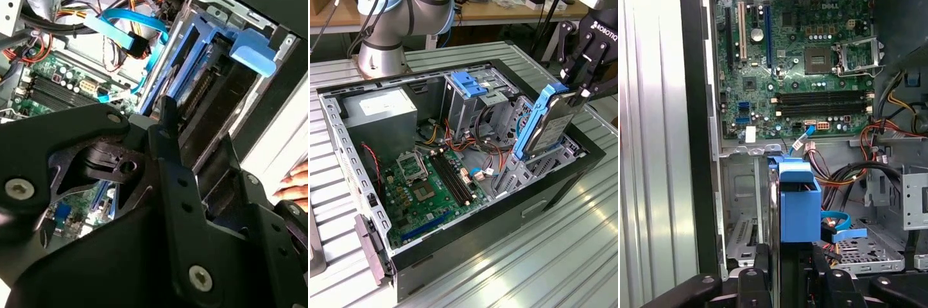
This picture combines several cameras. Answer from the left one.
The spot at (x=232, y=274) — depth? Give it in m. 0.078
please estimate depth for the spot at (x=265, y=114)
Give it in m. 0.253
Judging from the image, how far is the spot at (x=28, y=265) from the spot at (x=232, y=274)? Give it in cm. 4.9
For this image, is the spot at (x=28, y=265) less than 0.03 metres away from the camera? No
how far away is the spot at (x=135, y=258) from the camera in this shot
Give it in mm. 72
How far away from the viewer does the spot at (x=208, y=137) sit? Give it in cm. 13.7
